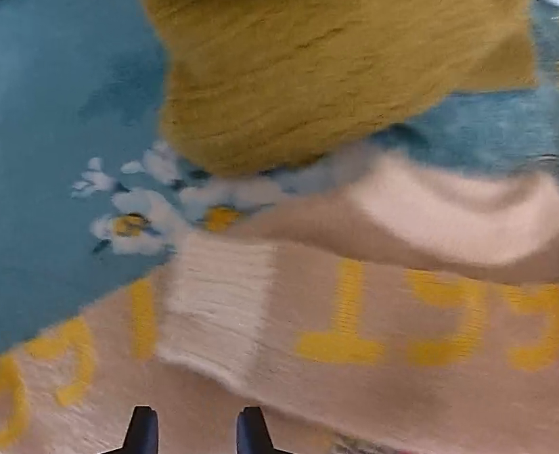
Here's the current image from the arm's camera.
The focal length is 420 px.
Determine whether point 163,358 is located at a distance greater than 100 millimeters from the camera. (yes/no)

yes

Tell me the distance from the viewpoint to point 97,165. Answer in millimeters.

approx. 292 millimeters

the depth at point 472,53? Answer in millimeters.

approx. 233 millimeters

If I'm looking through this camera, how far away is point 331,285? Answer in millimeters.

approx. 231 millimeters

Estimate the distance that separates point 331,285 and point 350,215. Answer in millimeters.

approx. 46 millimeters

